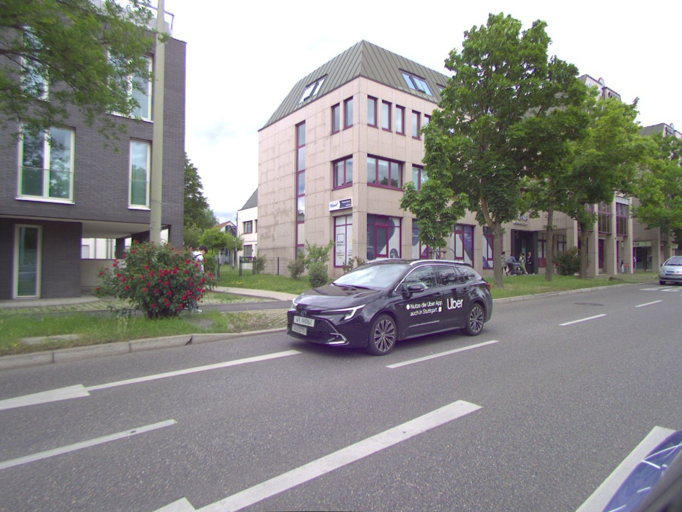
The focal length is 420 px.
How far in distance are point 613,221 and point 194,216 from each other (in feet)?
157

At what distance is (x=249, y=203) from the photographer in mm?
59762

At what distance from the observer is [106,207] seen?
15.5m

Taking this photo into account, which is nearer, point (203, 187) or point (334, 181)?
point (334, 181)

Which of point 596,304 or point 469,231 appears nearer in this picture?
point 596,304

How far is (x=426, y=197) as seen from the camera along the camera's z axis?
14948 millimetres

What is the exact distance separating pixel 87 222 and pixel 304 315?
14120mm

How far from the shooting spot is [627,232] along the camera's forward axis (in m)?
38.9

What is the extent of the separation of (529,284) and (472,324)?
11.8 metres

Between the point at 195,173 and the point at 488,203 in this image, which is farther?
the point at 195,173

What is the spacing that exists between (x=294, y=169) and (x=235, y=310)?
18.6 m

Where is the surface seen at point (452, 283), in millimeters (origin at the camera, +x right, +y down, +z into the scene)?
(2044, 480, 7942)

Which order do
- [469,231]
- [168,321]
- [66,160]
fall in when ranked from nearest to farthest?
1. [168,321]
2. [66,160]
3. [469,231]

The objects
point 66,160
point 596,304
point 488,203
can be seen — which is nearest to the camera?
point 596,304

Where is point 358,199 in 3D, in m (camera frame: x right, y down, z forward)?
(0.96, -3.05, 23.55)

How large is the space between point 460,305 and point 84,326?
6.72m

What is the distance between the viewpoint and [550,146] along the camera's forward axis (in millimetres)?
17057

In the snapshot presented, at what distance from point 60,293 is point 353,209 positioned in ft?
48.5

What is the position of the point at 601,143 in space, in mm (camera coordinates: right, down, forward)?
(13049, -5447, 22061)

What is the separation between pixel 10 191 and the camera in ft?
44.8

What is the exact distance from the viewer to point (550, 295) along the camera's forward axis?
55.0ft

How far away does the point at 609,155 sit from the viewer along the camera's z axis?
21417 mm

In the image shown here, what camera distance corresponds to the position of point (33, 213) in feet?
46.0
